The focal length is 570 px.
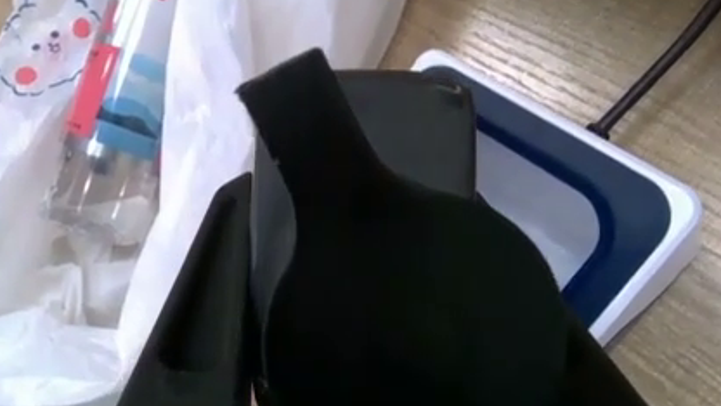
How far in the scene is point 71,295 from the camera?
283mm

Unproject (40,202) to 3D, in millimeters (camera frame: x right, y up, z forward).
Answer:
(-170, 1, 285)

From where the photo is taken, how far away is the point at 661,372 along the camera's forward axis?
19.9cm

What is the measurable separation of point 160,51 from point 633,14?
213 millimetres

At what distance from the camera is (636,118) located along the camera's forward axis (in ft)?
0.726

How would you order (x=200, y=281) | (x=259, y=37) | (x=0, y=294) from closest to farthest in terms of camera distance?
(x=200, y=281)
(x=259, y=37)
(x=0, y=294)

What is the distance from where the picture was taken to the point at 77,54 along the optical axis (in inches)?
12.30

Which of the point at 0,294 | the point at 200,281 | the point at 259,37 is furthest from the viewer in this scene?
the point at 0,294

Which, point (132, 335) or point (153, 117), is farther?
point (153, 117)

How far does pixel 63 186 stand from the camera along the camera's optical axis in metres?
0.284

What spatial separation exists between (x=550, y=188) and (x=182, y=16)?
158 mm

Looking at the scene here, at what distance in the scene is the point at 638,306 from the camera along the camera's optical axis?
6.56 inches

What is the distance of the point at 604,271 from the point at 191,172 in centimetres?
15.8

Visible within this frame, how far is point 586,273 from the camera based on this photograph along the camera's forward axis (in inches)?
6.03

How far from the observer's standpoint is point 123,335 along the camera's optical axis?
0.732 ft

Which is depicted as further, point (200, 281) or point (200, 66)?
point (200, 66)

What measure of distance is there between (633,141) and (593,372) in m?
0.156

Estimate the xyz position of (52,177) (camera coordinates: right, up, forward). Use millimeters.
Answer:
(-164, 14, 287)

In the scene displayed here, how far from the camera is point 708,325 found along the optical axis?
0.198m

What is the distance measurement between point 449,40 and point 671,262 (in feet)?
0.463

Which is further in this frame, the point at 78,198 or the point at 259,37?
the point at 78,198

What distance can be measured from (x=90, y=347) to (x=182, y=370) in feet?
0.628

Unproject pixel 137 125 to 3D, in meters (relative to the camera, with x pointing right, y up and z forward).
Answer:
(-0.115, 0.040, 0.284)
